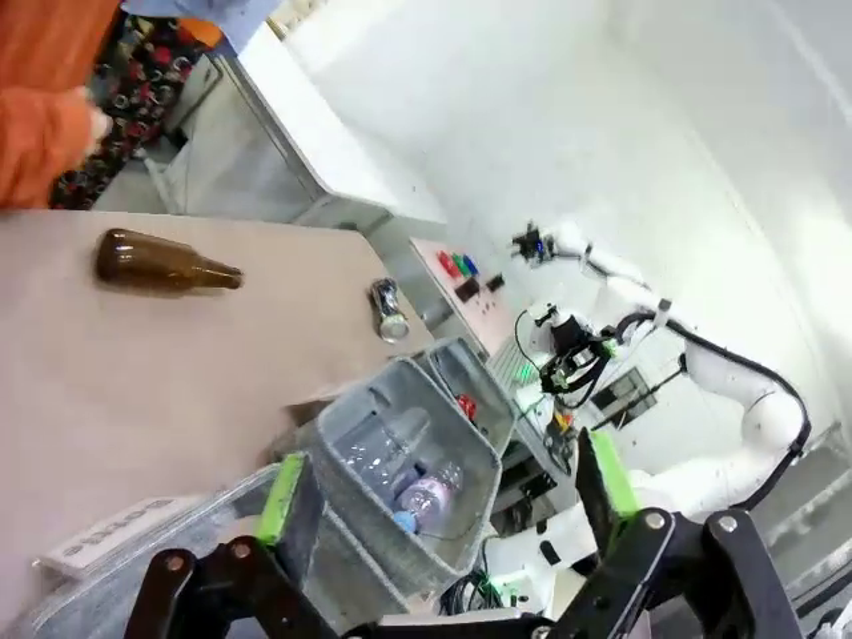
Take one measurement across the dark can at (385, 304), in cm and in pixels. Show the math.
Actual span ≈ 13.0 cm
Edge pixels: (378, 280), (397, 342)
Span in pixels = √((397 − 378)² + (342 − 280)²) = 65 px
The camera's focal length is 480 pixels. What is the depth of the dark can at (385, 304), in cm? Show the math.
Depth = focal length × actual span / span in pixels = 480 × 13.0 / 65 = 96.0 cm
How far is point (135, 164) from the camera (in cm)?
183.8
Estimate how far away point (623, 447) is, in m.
3.260
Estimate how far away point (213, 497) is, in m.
0.294
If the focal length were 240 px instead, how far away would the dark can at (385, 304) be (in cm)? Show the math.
Depth = focal length × actual span / span in pixels = 240 × 13.0 / 65 = 48.0 cm
